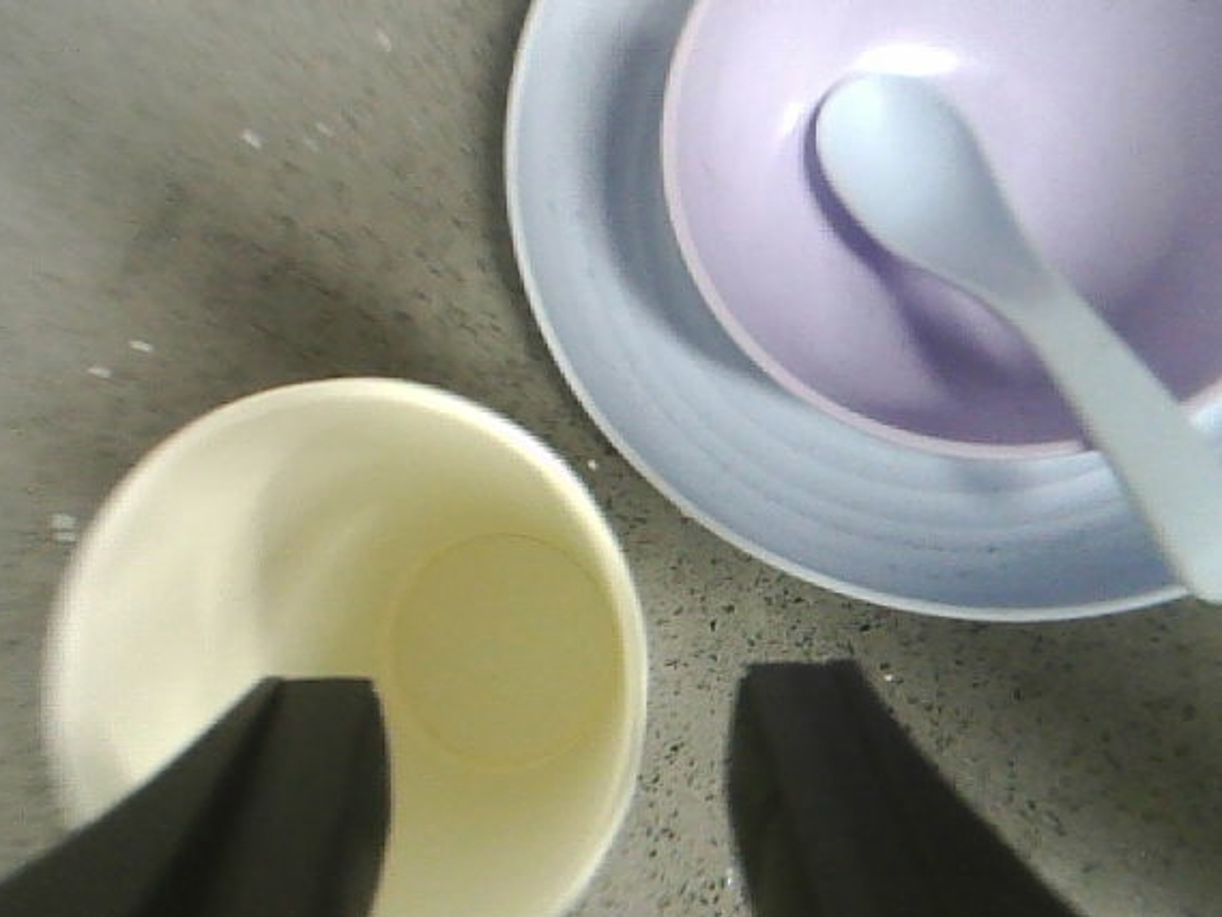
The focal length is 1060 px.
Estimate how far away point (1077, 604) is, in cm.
23.3
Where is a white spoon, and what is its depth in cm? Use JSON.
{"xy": [1006, 237], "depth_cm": 24.4}
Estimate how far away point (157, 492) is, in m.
0.171
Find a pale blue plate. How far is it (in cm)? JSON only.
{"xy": [621, 366], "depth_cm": 26.6}
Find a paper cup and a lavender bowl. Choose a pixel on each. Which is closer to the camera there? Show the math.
Paper cup: pixel (278, 559), depth: about 20.4 cm
Lavender bowl: pixel (793, 258), depth: about 26.4 cm
Comparison: 20.4 < 26.4
Closer: paper cup
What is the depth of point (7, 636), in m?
0.302
